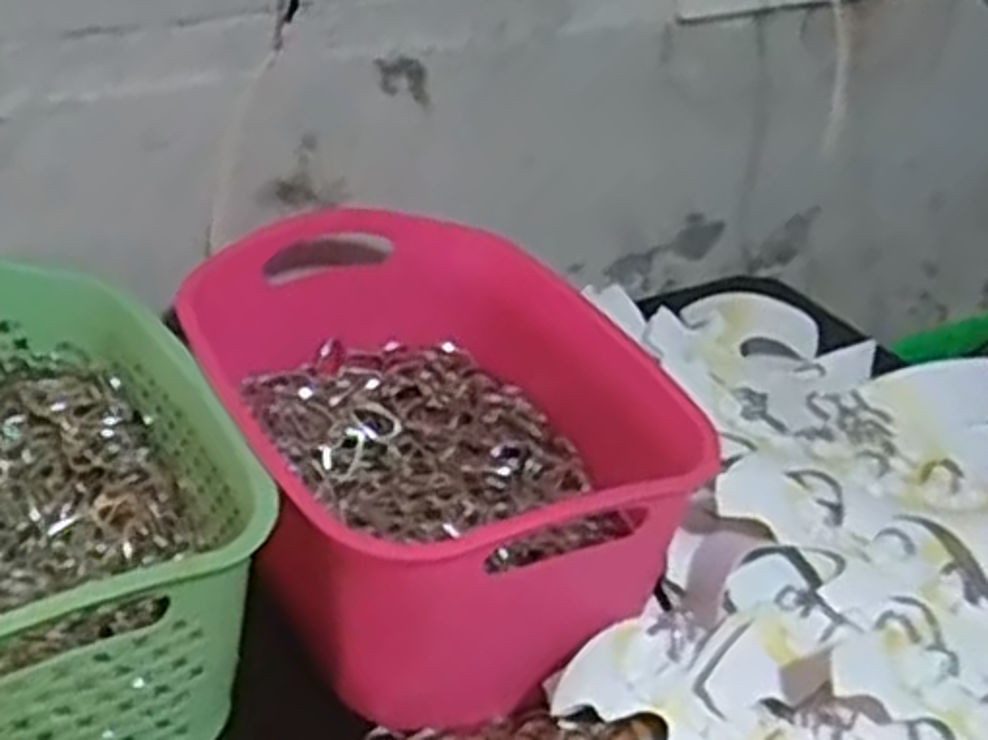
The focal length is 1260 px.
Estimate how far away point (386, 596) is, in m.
0.576
